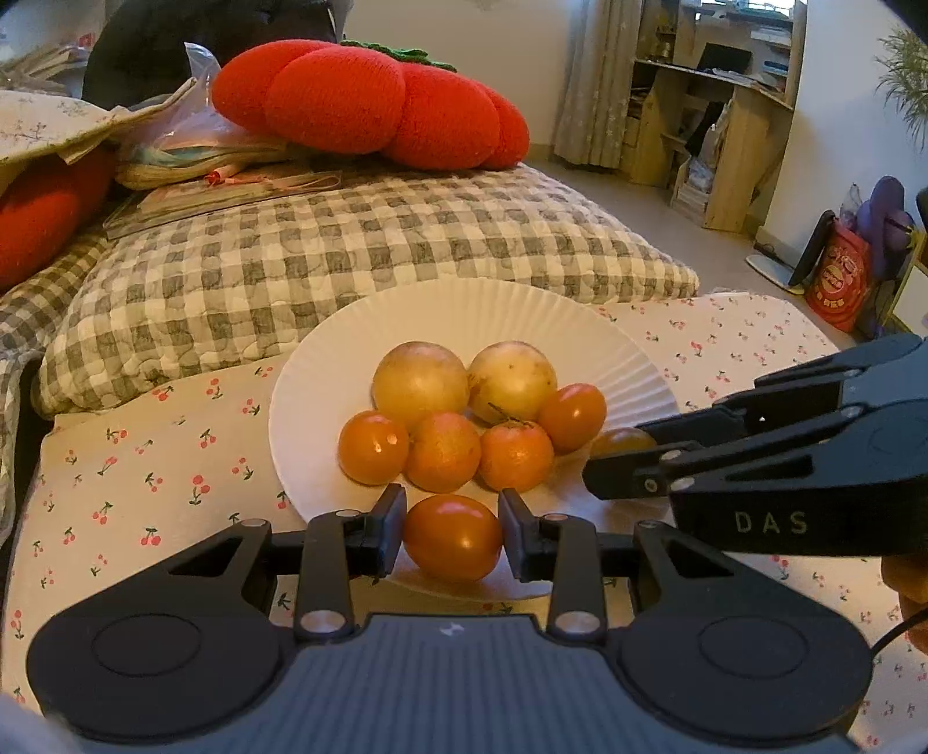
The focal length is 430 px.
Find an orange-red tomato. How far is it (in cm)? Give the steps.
Position in the image: (452, 535)
Edges: (443, 581), (460, 495)
Apparent size = √((460 − 443)² + (581 − 495)²) = 88 px
True size ≈ 2.9 cm
Distance from the camera = focal length × true size / apparent size = 430 × 2.9 / 88 = 14.2 cm
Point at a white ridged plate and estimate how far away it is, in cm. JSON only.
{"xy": [323, 385], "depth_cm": 22.5}
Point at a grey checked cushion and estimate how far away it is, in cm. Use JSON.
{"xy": [230, 286], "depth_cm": 26.4}
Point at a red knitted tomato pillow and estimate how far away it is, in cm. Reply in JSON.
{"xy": [320, 95], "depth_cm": 29.2}
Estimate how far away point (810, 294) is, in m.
1.161
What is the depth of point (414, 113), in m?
0.326
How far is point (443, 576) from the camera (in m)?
0.133
